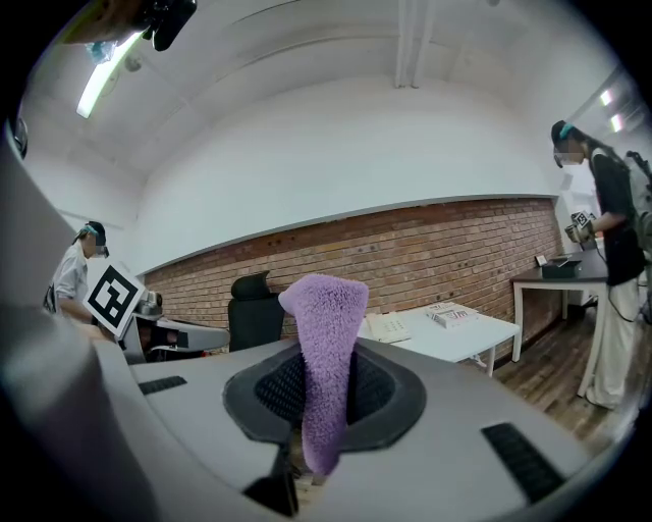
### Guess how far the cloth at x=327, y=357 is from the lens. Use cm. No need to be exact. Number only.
7

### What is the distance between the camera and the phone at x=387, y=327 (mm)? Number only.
600

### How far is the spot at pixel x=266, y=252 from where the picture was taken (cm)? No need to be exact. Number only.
113

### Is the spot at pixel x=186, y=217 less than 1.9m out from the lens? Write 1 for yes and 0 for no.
1

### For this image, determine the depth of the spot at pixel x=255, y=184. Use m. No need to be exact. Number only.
1.02

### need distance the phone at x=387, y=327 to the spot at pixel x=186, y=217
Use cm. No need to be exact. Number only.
180

